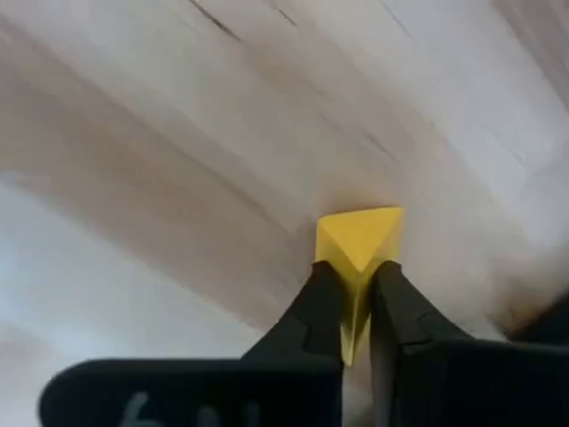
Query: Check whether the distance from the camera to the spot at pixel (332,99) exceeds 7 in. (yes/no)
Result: No
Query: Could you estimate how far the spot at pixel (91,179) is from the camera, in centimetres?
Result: Close to 10.9 cm.
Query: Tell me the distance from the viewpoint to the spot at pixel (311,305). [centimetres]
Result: 7.8 cm from the camera.
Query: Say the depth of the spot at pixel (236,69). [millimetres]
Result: I'd estimate 100 mm.
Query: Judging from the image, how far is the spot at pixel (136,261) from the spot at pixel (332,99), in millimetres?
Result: Just about 76 mm.
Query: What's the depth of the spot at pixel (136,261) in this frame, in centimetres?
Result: About 12.0 cm from the camera.
